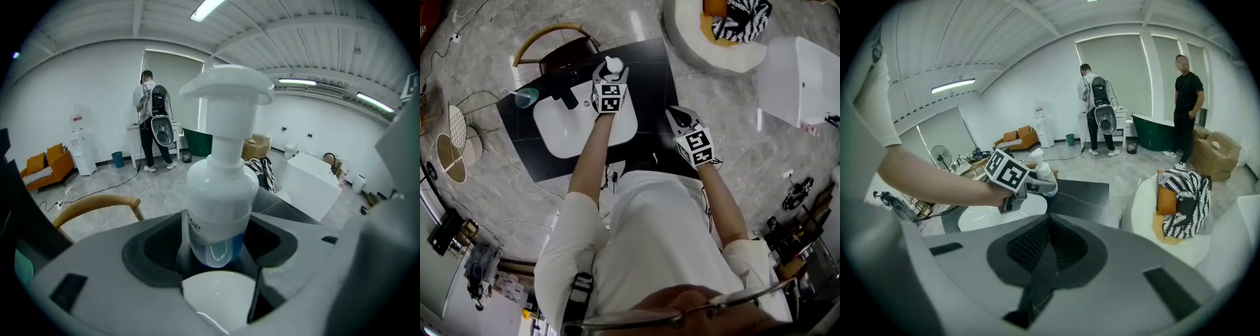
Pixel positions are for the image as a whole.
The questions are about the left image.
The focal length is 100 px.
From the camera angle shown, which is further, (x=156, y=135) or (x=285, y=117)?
(x=285, y=117)

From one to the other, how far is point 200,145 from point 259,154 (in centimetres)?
146.2

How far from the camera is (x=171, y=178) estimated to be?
147.7cm

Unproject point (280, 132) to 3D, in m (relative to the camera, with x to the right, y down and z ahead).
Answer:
(3.056, -1.541, 3.754)

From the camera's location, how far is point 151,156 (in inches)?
58.48

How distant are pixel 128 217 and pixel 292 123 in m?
5.442

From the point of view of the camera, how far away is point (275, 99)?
3455 mm

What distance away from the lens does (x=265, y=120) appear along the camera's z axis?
4116 millimetres

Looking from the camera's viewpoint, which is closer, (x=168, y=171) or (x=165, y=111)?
(x=165, y=111)

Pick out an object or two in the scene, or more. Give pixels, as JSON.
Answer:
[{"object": "orange sofa", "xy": [43, 166]}, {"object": "upright pump bottle", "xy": [219, 196]}, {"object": "white water dispenser", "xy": [80, 140]}]

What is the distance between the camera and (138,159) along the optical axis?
1.798 metres

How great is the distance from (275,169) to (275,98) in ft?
11.728

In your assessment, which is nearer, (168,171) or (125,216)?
(125,216)

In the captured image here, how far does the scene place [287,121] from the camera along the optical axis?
3.390 meters

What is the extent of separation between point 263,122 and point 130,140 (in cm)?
506.9

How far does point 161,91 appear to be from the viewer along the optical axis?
3.714ft

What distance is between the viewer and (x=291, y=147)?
309.4 centimetres

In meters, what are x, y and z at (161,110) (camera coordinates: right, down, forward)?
(-0.762, -0.859, 1.297)
